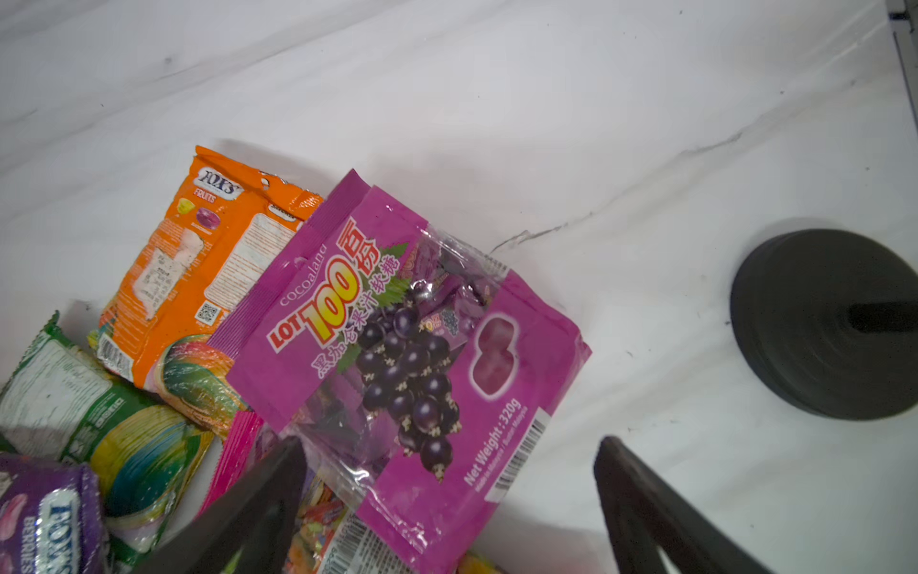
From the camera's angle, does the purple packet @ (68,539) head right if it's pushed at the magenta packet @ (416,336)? Yes.
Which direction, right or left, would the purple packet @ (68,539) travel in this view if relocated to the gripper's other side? Right.
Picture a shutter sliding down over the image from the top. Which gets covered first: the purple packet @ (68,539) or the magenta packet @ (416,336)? The magenta packet.
